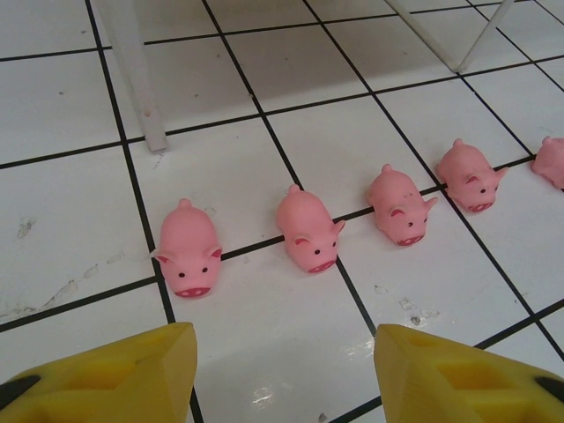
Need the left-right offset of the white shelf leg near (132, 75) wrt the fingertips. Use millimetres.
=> Just about 78 millimetres left.
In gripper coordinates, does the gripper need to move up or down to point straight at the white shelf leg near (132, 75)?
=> The gripper should go up.
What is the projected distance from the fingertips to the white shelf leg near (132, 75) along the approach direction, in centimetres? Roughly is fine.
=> Roughly 12 centimetres ahead of the tips.
